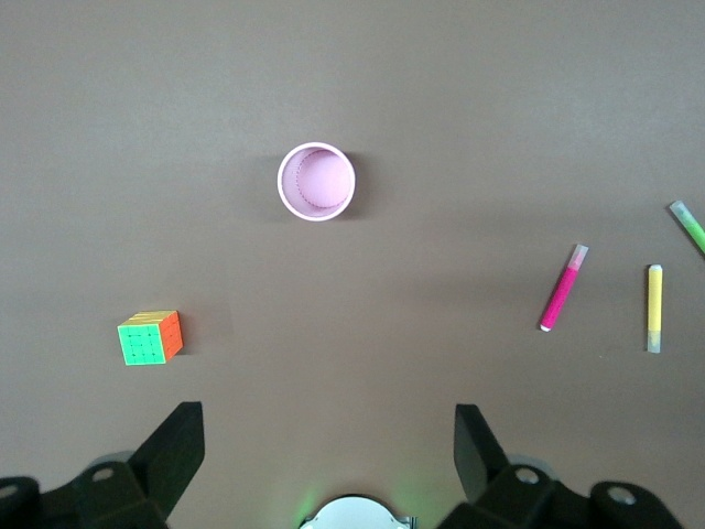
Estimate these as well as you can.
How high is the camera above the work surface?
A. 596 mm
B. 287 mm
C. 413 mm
A
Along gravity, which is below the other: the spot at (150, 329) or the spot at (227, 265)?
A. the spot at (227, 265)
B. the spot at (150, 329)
A
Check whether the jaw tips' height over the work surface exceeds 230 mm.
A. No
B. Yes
B
